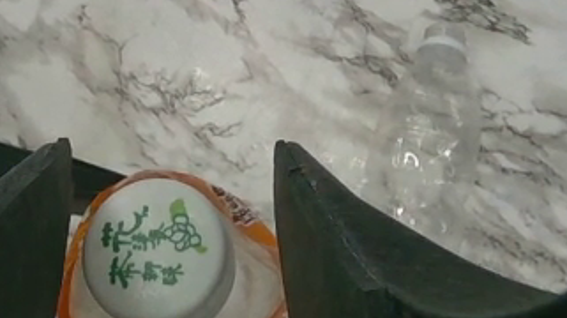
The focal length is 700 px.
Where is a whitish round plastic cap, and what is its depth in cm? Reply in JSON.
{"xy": [158, 255], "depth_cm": 13.2}
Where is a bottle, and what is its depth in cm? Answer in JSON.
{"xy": [173, 294], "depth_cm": 12.8}
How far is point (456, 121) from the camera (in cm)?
46.6
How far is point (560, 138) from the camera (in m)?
0.446
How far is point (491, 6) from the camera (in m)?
0.483
